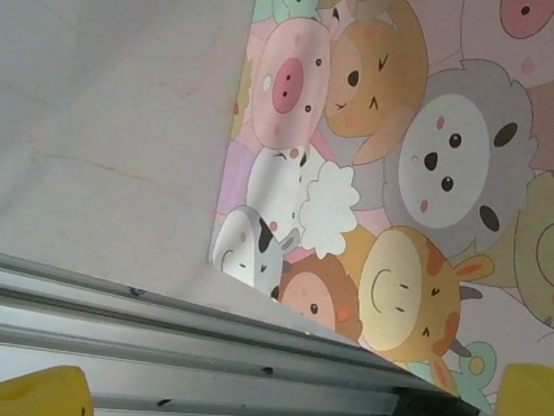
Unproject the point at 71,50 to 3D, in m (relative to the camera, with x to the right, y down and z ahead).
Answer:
(-0.092, -0.070, 0.228)

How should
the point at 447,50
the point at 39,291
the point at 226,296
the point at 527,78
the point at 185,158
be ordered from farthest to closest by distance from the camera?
the point at 226,296 > the point at 185,158 > the point at 39,291 > the point at 447,50 > the point at 527,78

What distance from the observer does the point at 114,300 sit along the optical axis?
0.279 metres

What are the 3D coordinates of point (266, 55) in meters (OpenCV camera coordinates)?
(-0.006, -0.082, 0.275)

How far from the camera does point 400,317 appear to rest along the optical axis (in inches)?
8.20

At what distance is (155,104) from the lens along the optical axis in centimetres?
26.1

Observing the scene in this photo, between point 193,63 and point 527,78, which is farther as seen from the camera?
point 193,63

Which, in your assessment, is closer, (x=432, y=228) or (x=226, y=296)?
(x=432, y=228)

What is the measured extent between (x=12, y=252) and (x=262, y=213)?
0.396ft

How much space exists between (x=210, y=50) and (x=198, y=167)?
0.064m

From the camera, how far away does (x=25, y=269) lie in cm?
24.4

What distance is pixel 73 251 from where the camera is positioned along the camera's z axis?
0.830ft

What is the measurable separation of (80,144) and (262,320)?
0.176 meters

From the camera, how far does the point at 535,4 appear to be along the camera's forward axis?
0.166 metres

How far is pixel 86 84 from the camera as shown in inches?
9.29

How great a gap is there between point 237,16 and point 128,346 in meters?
0.194

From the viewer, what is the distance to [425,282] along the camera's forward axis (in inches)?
7.82

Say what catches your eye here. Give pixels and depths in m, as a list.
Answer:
- paper bag [480, 148]: 0.180 m
